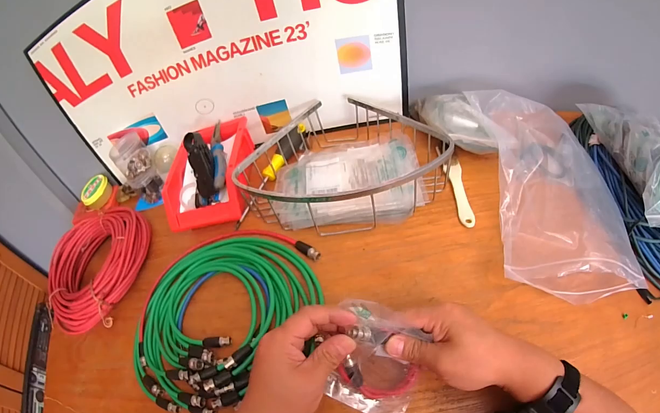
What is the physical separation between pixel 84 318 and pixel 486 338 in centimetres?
55.5

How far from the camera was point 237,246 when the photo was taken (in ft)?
1.494

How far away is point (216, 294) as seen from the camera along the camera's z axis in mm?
428

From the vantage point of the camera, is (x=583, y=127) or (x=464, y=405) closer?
(x=464, y=405)

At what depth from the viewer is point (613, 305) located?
0.305m

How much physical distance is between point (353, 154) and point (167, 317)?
36.1cm

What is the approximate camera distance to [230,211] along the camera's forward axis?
0.466 m

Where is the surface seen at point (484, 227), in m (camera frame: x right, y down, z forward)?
(0.208, 0.022, 0.416)

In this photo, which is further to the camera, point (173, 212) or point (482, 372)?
point (173, 212)

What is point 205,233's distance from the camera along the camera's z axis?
0.514 metres

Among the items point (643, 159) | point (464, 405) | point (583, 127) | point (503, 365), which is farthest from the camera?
point (583, 127)

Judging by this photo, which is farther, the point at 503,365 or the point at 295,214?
the point at 295,214

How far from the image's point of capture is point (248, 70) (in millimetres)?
480

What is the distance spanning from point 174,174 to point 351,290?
13.12 inches

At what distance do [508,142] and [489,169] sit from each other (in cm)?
6.4

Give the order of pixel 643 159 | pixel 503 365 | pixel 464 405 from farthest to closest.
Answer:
pixel 643 159 → pixel 464 405 → pixel 503 365

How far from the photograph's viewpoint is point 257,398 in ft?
0.804

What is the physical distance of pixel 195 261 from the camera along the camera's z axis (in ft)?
1.481

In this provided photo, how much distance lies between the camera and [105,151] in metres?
0.538

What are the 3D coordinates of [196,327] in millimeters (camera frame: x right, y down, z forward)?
(-183, 155, 401)

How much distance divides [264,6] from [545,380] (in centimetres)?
54.5

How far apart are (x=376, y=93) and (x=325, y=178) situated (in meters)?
0.179

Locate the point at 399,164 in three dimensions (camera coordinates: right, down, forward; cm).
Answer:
(9.8, -6.2, 47.2)
